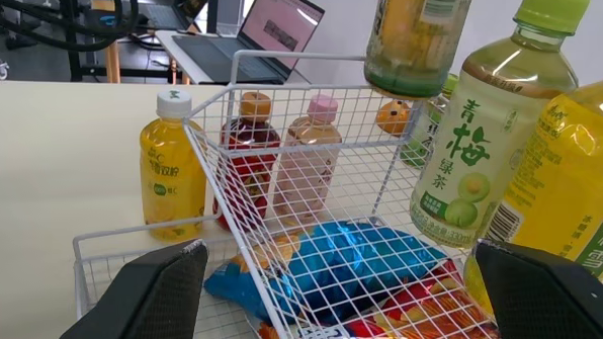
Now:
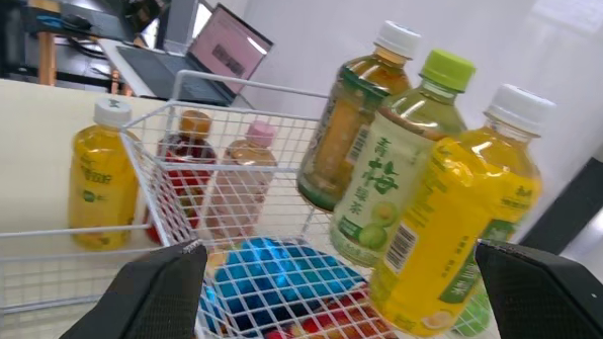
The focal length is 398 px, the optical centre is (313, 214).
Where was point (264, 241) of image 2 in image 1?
[338, 225]
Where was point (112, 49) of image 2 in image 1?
[168, 39]
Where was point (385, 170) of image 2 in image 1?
[474, 138]
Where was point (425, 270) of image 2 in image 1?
hidden
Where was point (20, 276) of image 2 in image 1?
[107, 272]
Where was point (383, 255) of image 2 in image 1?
[475, 234]
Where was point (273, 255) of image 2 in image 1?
[349, 241]
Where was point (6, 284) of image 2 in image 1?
[94, 281]
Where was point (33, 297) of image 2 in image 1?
hidden
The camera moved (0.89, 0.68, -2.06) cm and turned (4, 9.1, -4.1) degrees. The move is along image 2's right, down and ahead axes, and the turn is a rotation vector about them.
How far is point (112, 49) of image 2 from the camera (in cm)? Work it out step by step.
Same point in image 1: (168, 39)
Lens distortion: small
With the camera's turn undone = (168, 39) rotated by (-4, -9.1, 4.1) degrees = (110, 48)
Parallax in x = 110 - 112 = -2 px, too small to triangulate
Depth ≈ 118.5 cm
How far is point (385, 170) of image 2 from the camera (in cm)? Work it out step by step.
Same point in image 1: (474, 138)
Lens distortion: small
With the camera's turn undone = (474, 138) rotated by (-4, -9.1, 4.1) degrees = (407, 178)
Parallax in x = 407 - 385 = 22 px
Pixels from centre = 407 - 313 = 94 px
Depth = (focal length · move right - pixels from centre · move ahead) / parallax = (398 · 0.89 - 94 · (-2.06)) / 22 = (354.22 - (-193.64)) / 22 = 547.86 / 22 = 24.9 cm
